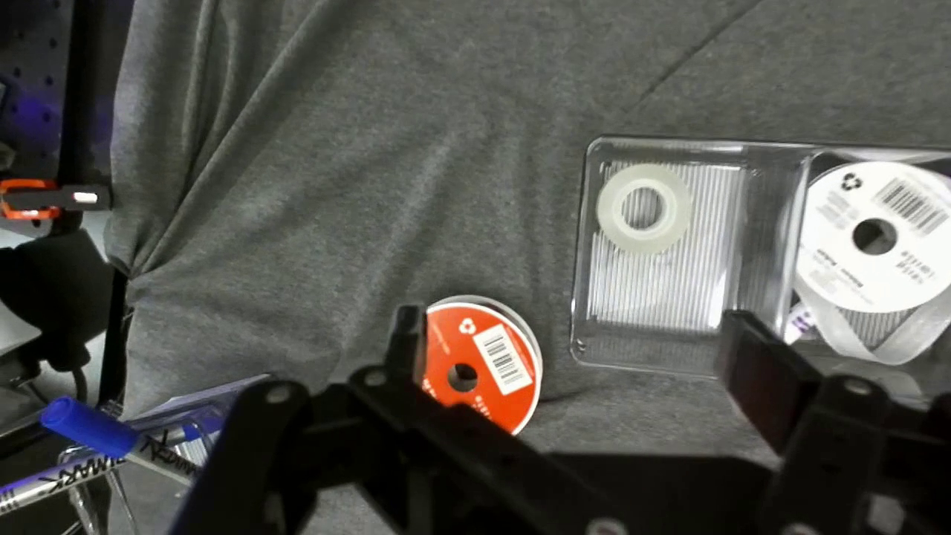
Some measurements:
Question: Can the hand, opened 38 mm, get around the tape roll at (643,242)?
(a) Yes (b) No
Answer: b

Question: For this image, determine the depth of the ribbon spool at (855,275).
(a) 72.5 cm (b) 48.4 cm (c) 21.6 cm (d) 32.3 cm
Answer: d

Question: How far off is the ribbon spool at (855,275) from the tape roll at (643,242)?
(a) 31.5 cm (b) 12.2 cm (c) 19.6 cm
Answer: b

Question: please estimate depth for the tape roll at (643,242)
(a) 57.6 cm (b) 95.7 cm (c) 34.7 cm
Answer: c

